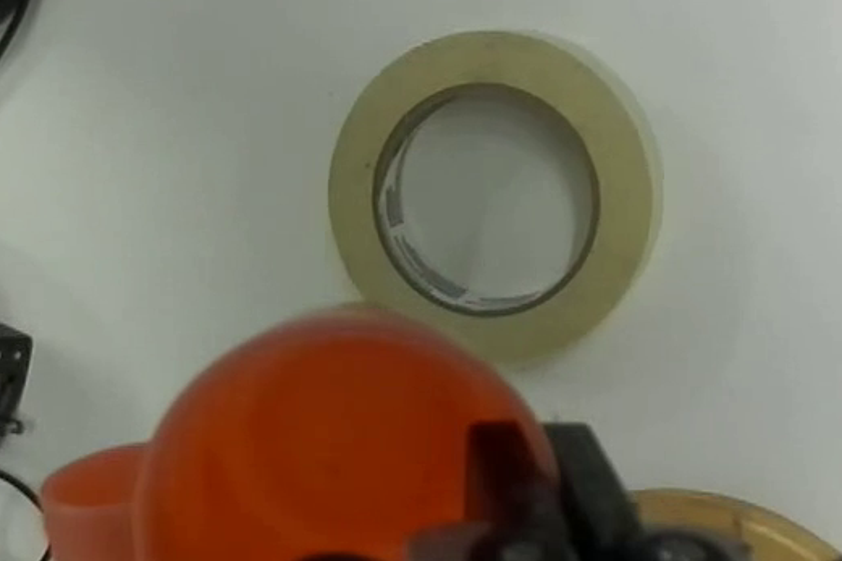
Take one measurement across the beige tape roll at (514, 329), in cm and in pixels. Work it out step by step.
True size ~ 11.3 cm
Opposite edges: (349, 115), (642, 262)
Apparent size = sqrt((642 - 349)**2 + (262 - 115)**2) = 328 px
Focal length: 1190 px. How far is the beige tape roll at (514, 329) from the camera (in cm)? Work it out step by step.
Distance = focal length * true size / apparent size = 1190 * 11.3 / 328 = 41.0 cm
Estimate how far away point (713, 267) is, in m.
0.403
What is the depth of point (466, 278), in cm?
43.5
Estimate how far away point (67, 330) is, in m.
0.520
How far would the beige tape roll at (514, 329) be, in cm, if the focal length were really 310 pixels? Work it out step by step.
Distance = focal length * true size / apparent size = 310 * 11.3 / 328 = 10.7 cm
